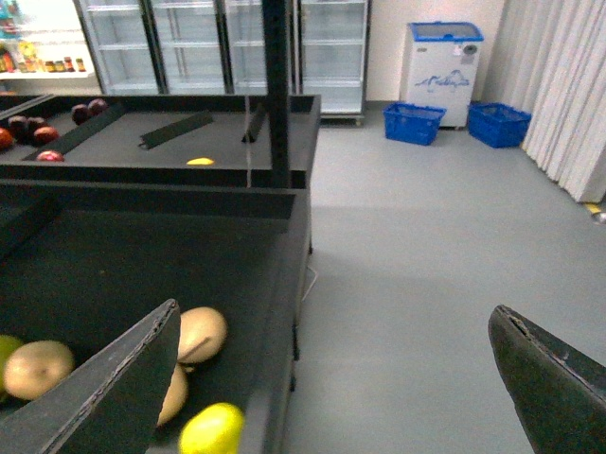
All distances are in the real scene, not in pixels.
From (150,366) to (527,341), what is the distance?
0.084 metres

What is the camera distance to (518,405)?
0.088 metres

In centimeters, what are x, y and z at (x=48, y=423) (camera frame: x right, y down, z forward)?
(-4.1, 3.1, 6.0)

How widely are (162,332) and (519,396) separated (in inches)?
3.31

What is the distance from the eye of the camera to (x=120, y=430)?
0.074m

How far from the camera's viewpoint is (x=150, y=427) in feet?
0.277

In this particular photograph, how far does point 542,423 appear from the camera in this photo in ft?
0.264

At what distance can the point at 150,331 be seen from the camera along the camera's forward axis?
0.083 meters

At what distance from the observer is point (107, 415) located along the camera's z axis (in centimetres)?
6.9

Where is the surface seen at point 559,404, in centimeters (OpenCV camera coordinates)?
(5.2, 3.5, 7.6)

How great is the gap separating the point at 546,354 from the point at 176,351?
0.086 m

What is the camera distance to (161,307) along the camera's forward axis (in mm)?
92

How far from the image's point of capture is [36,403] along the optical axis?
64mm

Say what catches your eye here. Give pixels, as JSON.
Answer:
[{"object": "black post", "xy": [276, 86]}]
